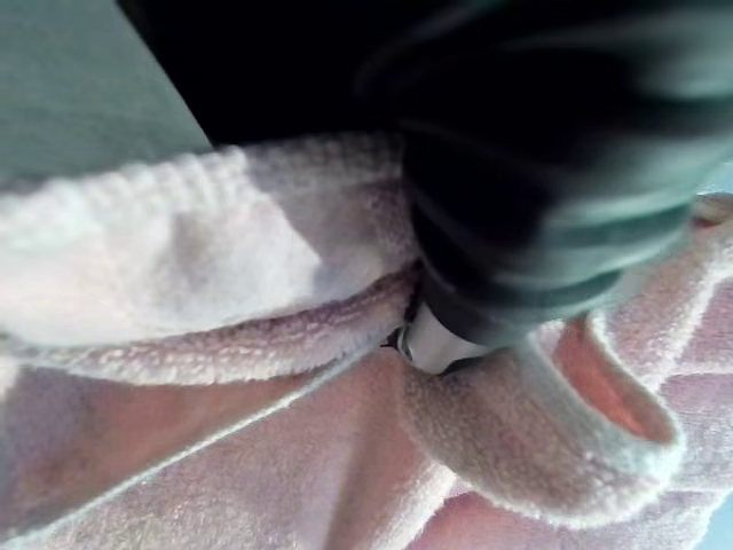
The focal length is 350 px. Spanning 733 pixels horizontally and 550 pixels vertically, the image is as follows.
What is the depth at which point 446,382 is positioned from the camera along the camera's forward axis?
9.1cm

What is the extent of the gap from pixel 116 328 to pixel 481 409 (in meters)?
0.087

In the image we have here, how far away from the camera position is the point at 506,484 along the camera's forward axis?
8.9cm

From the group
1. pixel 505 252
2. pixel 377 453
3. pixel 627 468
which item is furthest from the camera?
pixel 377 453

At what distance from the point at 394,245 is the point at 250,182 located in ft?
0.108

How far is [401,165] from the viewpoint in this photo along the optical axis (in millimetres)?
71

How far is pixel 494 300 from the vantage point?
69 millimetres

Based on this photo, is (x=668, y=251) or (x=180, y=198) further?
(x=668, y=251)

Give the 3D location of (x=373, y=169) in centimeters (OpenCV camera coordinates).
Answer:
(0.0, -2.4, 7.1)

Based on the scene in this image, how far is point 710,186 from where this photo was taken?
0.101 metres

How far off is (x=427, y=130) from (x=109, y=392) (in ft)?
0.355

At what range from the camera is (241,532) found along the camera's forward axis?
10.9 centimetres

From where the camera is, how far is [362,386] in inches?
4.16

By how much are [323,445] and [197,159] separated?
88mm

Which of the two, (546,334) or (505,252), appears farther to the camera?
(546,334)

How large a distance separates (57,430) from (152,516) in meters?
0.038

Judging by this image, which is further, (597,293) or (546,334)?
(546,334)

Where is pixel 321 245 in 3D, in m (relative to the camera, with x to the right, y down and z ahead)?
(-0.012, -0.009, 0.077)

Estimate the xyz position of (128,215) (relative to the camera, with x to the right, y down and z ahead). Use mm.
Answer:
(-44, -13, 62)

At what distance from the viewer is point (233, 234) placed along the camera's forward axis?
0.070m

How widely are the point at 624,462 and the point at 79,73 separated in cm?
16.3

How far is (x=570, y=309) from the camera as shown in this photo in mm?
67

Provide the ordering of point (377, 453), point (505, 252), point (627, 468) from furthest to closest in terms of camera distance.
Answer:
point (377, 453), point (627, 468), point (505, 252)
